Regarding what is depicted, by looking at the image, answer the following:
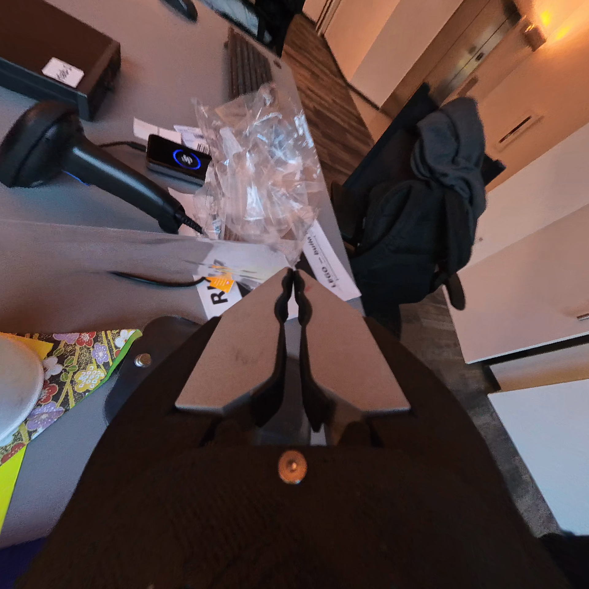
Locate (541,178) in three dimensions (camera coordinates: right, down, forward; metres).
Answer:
(2.037, -0.959, 2.037)

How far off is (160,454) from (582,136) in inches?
122.22

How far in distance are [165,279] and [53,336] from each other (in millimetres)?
109

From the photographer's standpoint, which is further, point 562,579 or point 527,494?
point 527,494

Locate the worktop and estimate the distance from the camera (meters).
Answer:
(79,204), 0.278 meters

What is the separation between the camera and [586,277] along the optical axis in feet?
5.519

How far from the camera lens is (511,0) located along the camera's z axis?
391.1cm

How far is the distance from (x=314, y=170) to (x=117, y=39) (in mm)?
458

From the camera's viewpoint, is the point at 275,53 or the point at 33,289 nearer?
the point at 33,289

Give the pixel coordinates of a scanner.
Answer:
[95, 165]

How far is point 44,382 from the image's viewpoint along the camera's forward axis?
195 mm

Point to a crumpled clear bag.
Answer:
(255, 165)

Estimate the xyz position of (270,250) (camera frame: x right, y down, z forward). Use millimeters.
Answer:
(-25, -47, 261)

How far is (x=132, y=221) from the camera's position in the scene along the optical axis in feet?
0.986

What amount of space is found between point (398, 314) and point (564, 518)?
6.653ft

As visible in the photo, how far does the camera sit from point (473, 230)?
825 millimetres

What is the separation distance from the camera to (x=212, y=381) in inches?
2.81

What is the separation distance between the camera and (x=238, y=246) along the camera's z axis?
24.5 centimetres

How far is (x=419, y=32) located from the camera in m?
4.039

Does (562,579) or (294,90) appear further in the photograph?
(294,90)
